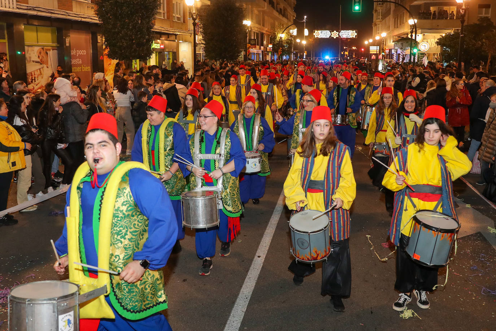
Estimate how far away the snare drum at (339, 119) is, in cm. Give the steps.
Opposite edges: (332, 119), (348, 119)
Physical size ≈ 34.6 cm
Size in pixels = 348 − 332 = 16 px
Focal length ≈ 520 px
Depth = focal length × physical size ÷ size in pixels = 520 × 34.6 ÷ 16 = 1124.5 cm
